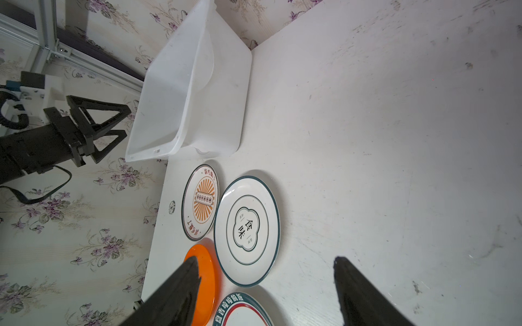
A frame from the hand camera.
Is the claw hovering to the left of the plastic bin at x=193, y=99?
Answer: nope
Would moving right or moving left take the gripper away from the orange plate at x=198, y=250?
Answer: right
Down or up in the image: which way moves the gripper away from the plastic bin at x=193, y=99?
Answer: down
Suppose the gripper slides to the right. Is it moving toward the teal-banded plate at x=247, y=234?
Answer: nope
